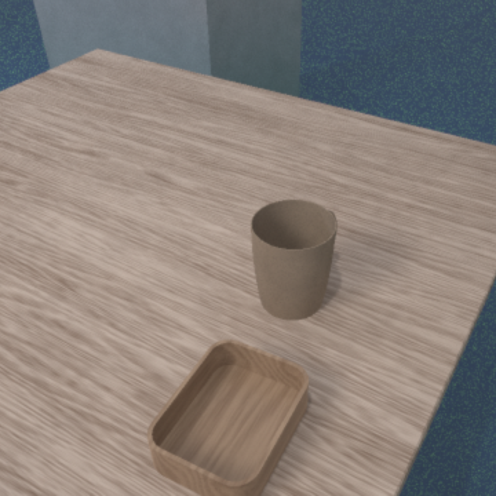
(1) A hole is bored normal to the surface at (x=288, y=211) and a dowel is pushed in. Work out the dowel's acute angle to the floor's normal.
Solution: Approximately 89°
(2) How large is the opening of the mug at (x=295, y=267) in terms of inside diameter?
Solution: Approximately 3.7 in
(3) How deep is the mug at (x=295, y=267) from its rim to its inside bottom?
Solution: Approximately 4.4 in
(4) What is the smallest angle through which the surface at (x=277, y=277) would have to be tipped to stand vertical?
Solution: Approximately 4°
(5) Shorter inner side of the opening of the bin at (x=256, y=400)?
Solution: Approximately 4.1 in
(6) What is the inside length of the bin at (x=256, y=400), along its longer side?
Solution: Approximately 5.5 in
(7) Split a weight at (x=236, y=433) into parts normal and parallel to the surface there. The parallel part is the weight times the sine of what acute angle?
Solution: Approximately 0°
